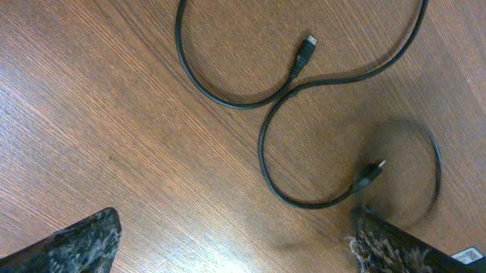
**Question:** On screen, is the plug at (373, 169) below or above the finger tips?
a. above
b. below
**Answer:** a

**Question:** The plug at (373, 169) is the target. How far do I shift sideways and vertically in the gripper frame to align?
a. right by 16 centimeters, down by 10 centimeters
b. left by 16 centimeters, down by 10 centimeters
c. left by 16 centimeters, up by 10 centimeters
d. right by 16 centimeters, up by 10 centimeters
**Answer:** a

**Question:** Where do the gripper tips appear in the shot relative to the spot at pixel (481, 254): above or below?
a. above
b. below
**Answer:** a

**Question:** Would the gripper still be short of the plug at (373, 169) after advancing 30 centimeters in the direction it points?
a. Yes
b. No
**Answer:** b

